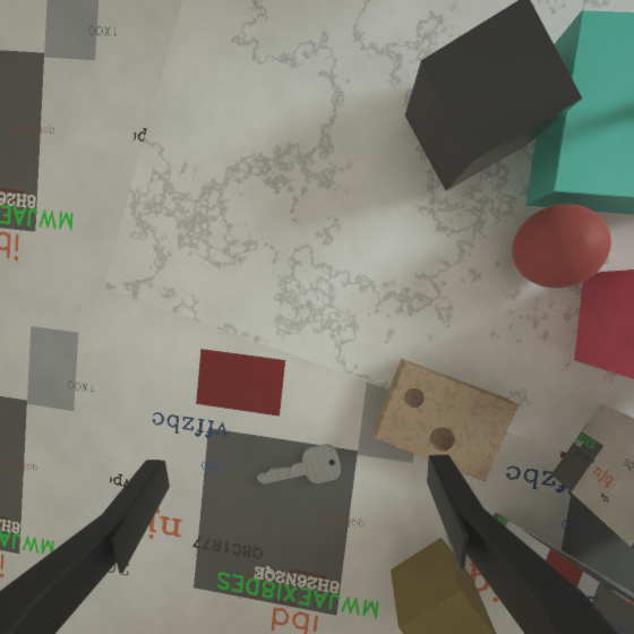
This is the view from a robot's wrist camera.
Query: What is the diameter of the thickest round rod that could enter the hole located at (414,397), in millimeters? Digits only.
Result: 11
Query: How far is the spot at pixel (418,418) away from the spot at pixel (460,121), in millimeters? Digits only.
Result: 154
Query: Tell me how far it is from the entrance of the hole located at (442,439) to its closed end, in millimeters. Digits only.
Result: 7
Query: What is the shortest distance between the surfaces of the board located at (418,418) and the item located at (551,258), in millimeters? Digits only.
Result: 65
